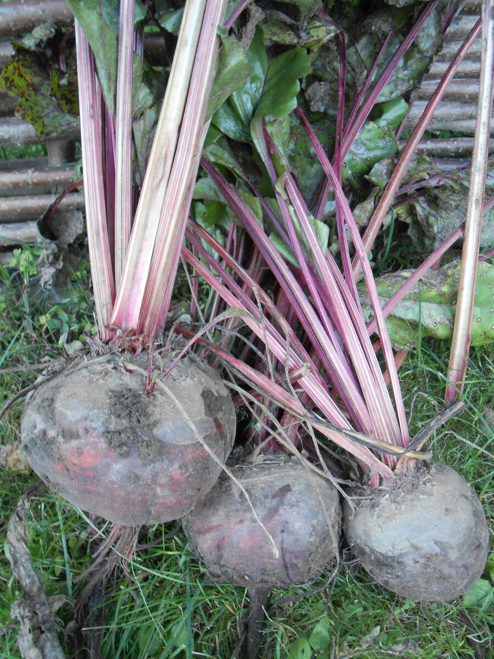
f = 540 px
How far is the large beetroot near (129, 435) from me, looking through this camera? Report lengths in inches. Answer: 11.7 inches
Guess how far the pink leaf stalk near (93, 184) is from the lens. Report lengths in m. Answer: 0.337 metres
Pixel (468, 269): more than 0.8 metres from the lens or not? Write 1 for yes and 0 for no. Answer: 0
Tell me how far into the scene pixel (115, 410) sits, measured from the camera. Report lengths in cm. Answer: 29.8 centimetres
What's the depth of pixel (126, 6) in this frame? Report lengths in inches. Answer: 12.6 inches
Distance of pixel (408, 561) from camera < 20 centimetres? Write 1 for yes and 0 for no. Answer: 0
